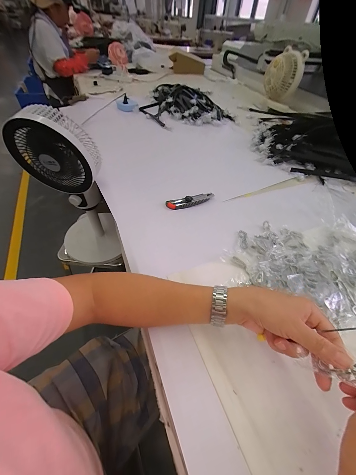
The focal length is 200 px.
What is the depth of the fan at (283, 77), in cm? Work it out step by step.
Edge pixels: (291, 46), (272, 100)
Physical span ≈ 32.5 cm
Span in pixels = √((291 − 272)² + (100 − 46)²) = 57 px
Depth = focal length × physical span ÷ span in pixels = 200 × 32.5 ÷ 57 = 114.0 cm
